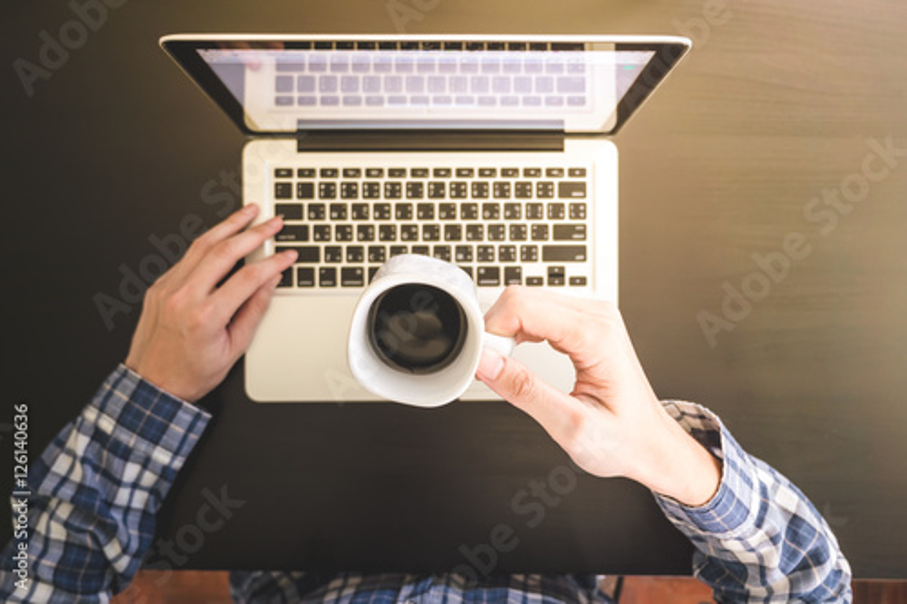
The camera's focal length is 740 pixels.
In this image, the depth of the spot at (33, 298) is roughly 58.3 cm.
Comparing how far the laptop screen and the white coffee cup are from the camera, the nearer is the white coffee cup.
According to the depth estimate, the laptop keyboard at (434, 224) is 55.1 cm from the camera.
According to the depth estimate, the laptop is 55.2 cm from the camera.
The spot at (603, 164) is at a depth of 55.2 cm.
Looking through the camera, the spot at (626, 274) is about 57.7 cm away.
